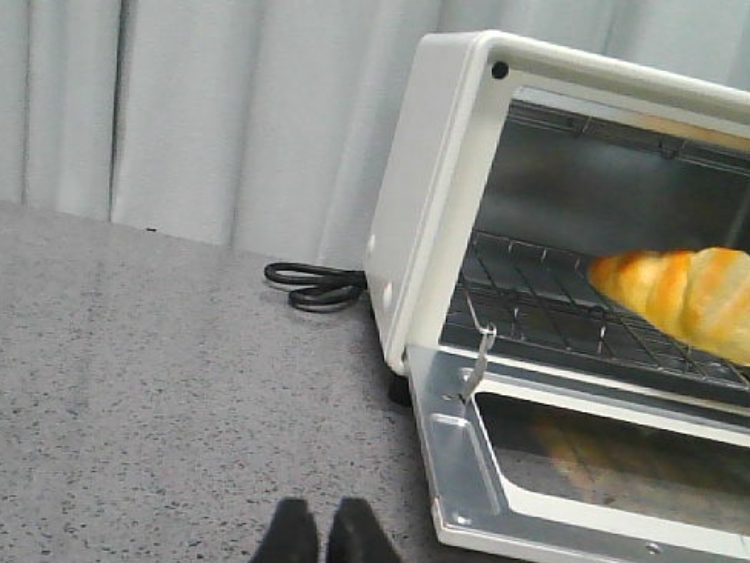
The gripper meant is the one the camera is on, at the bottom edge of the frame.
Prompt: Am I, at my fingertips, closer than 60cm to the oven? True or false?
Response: True

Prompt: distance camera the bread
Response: The range from the camera to the bread is 39.0cm.

